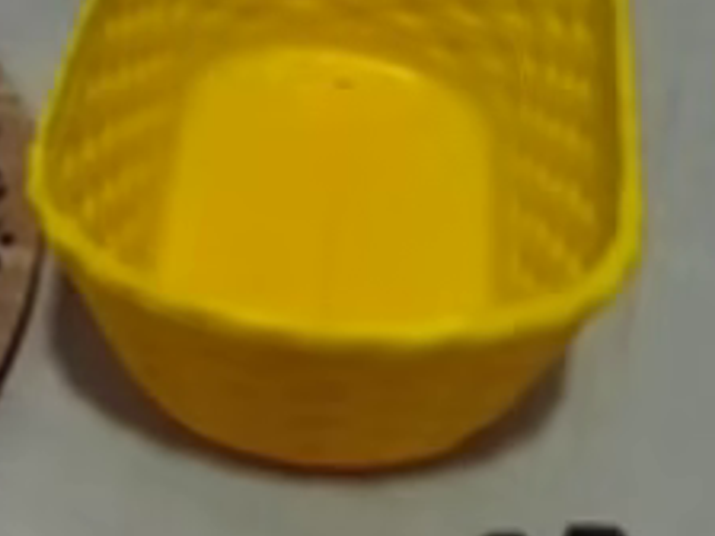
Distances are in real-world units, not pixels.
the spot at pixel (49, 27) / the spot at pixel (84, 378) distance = 174mm
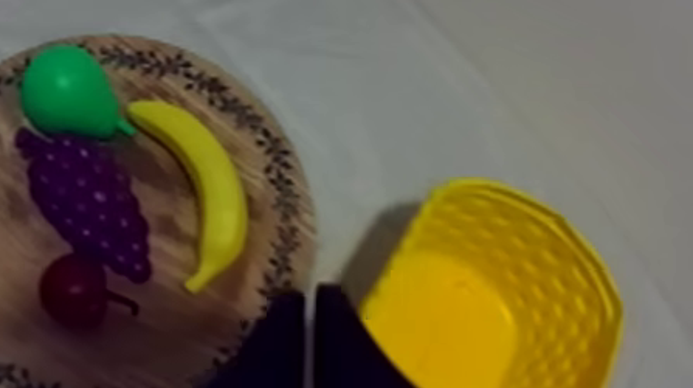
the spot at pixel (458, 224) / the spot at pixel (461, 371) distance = 115mm
